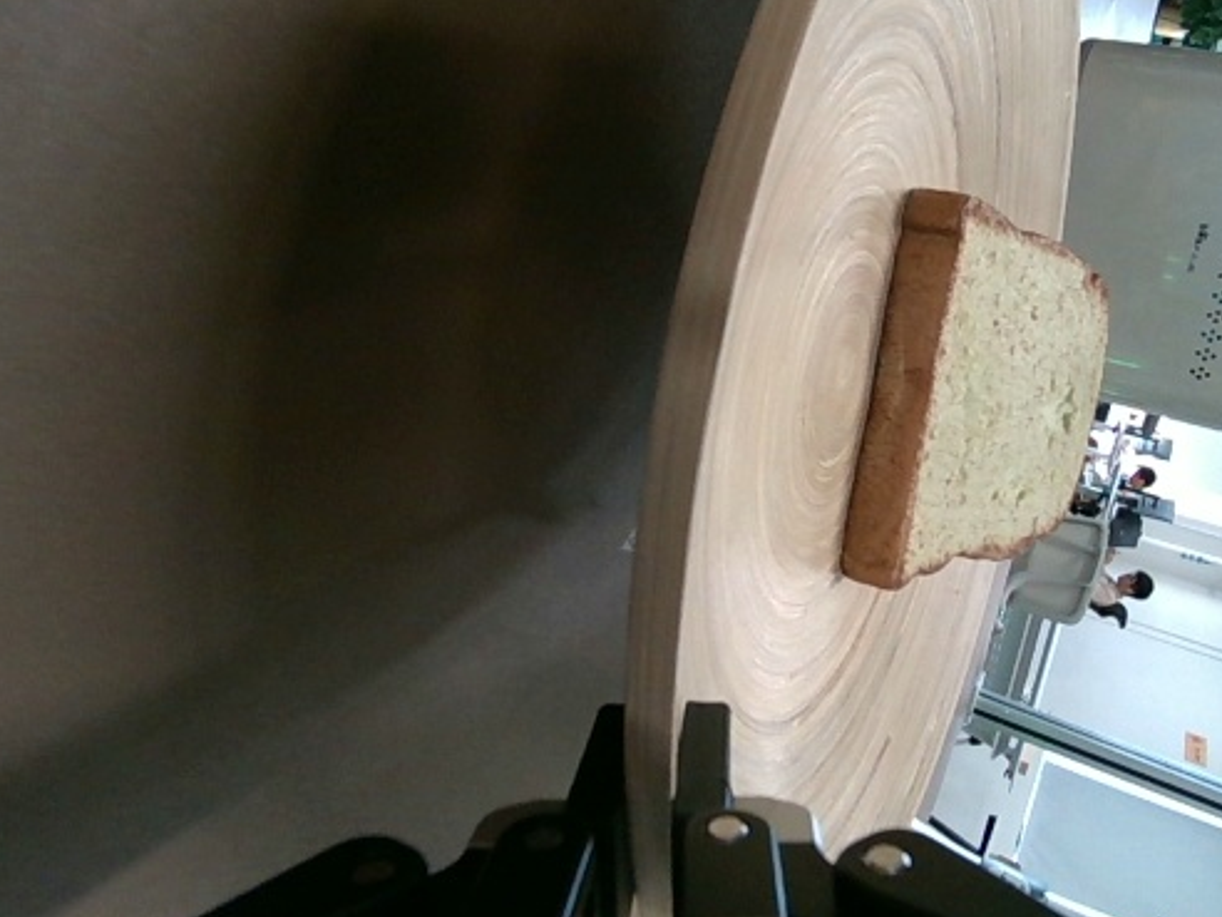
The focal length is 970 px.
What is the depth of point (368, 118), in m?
0.146
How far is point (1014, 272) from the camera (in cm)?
26.0
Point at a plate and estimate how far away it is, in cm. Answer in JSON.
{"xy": [843, 359], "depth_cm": 22.2}
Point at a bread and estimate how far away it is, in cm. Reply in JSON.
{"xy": [989, 401], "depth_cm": 26.4}
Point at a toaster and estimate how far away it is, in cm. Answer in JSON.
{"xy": [1203, 237], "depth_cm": 63.4}
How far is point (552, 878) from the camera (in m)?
0.109
